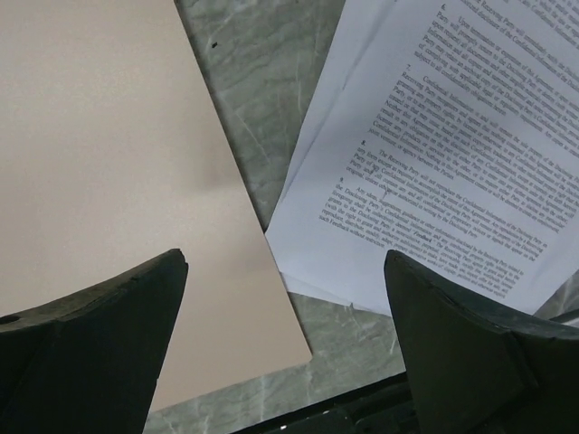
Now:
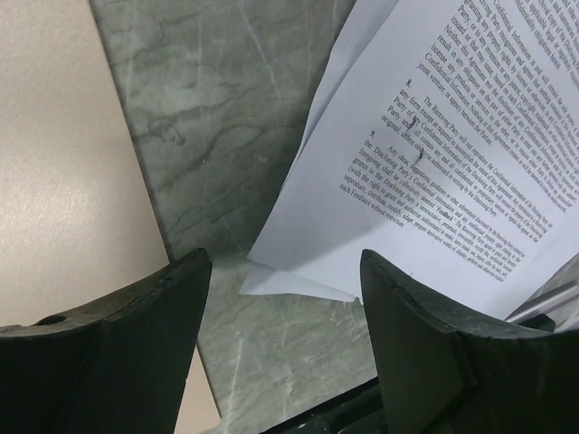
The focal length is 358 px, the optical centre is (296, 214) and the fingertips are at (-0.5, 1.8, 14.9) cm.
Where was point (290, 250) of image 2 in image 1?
[292, 261]
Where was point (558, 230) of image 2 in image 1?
[555, 249]
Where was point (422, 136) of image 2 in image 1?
[384, 178]
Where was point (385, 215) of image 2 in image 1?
[365, 238]
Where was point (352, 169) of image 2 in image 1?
[328, 205]
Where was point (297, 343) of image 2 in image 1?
[310, 338]
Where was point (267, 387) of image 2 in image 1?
[290, 372]
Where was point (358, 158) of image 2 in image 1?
[332, 197]
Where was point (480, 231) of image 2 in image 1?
[464, 251]
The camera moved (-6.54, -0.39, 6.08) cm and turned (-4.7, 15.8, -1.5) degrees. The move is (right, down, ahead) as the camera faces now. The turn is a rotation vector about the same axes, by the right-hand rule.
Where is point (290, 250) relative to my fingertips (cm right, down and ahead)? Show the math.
Match in image 1: (292, 261)
Lens distortion: small
Without the rotation = (292, 261) rotated by (4.7, -15.8, 1.5) degrees = (190, 231)
Shift in x = 190 - 290 = -100 px
Pixels from centre = 190 - 296 = -106 px
Depth = (focal length · move right - pixels from centre · move ahead) / shift = (358 · (-6.54) - (-106) · 6.08) / (-100) = (-2341.32 - (-644.48)) / (-100) = -1696.84 / (-100) = 17.0 cm
Right of the camera = (x - centre x) · depth / focal length = (290 - 296) · 17.0 / 358 = -0.3 cm
Down from the camera = (y - centre y) · depth / focal length = (250 - 214) · 17.0 / 358 = 1.7 cm
Offset = (right, down, depth) - fingertips = (-0.3, 1.7, 17.0) - (-0.5, 1.8, 14.9) = (0.2, -0.1, 2.1) cm
If I closed now, would that point be between the fingertips? maybe
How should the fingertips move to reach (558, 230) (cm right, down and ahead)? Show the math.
Match in image 1: (555, 249)
Lens distortion: small
Without the rotation = (555, 249) rotated by (4.7, -15.8, 1.5) degrees = (426, 221)
Shift in x = 426 - 558 = -132 px
Pixels from centre = 426 - 296 = 130 px
Depth = (focal length · move right - pixels from centre · move ahead) / shift = (358 · (-6.54) - 130 · 6.08) / (-132) = (-2341.32 - 790.4) / (-132) = -3131.72 / (-132) = 23.7 cm
Right of the camera ≈ 17.6 cm
Down from the camera ≈ 1.0 cm
Offset = (right, down, depth) - fingertips = (17.6, 1.0, 23.7) - (-0.5, 1.8, 14.9) = (18.1, -0.8, 8.8) cm
If I closed now, would that point be between the fingertips? no
